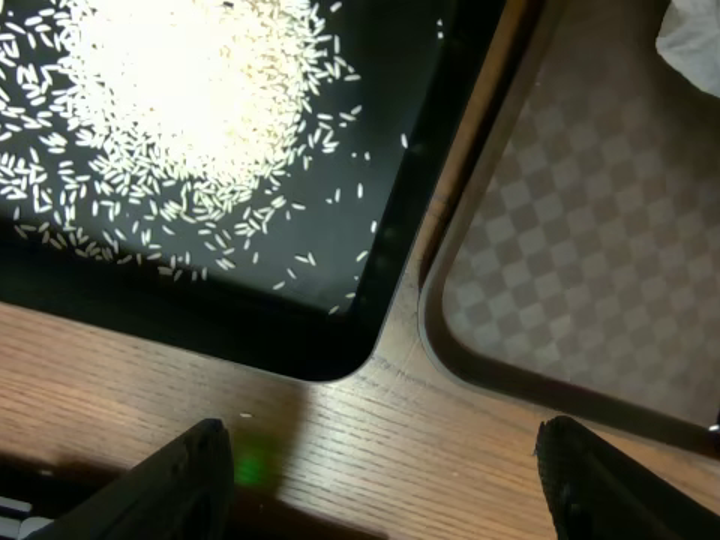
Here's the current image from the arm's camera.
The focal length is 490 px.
<question>Sideways adjustment for the black tray at (246,323)?
A: right: 6.4cm
B: left: 6.4cm</question>
<answer>B</answer>
<question>How far are you from the brown serving tray at (639,294)? Measure from the fingertips.
A: 85.4cm
B: 32.6cm
C: 20.2cm
D: 52.8cm</question>
<answer>C</answer>
<question>How far in front of the tool tip does the black tray at (246,323) sit along the gripper's pointing direction, ignoring sideways offset?
A: 8.7cm
B: 12.8cm</question>
<answer>B</answer>
